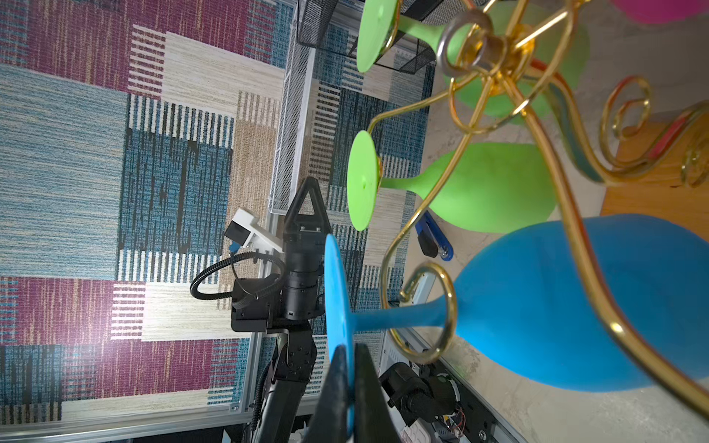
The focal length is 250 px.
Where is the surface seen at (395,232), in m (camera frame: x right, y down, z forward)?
(0.143, 0.041, 0.800)

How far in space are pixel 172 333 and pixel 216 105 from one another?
0.54m

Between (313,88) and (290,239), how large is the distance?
477mm

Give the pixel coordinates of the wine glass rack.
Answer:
(495, 41)

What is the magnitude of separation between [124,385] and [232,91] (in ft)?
2.37

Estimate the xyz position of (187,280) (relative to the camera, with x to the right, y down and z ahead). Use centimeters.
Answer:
(-40.8, 14.6, 62.5)

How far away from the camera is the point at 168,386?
2.103 ft

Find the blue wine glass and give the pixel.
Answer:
(556, 303)

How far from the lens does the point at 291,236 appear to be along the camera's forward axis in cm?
34.6

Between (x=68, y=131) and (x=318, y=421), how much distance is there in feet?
2.53

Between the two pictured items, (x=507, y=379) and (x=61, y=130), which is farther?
(x=61, y=130)

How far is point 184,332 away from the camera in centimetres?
63.7

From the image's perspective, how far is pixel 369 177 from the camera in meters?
0.19

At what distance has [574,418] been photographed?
32.4 centimetres

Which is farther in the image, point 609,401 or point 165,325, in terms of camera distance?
point 165,325

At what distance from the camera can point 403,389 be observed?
1.487 ft

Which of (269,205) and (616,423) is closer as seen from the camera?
(616,423)

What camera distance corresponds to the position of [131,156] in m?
0.56

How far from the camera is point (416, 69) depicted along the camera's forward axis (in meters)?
0.63
